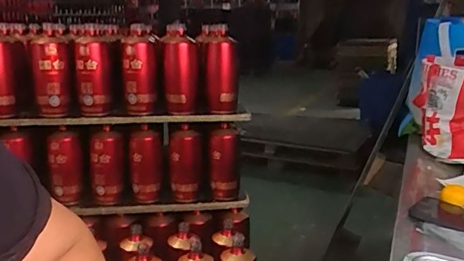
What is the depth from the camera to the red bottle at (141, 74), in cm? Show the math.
Opposite edges: (139, 23), (139, 114)
Actual size parallel to the image plane ~ 22.1 cm
Size in pixels = 114 - 23 = 91 px
Focal length ~ 450 px
Depth = focal length * actual size / size in pixels = 450 * 22.1 / 91 = 109.3 cm
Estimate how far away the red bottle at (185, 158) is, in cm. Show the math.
Opposite edges: (185, 123), (185, 202)
Actual size parallel to the image plane ~ 19.9 cm
Size in pixels = 202 - 123 = 79 px
Depth = focal length * actual size / size in pixels = 450 * 19.9 / 79 = 113.4 cm
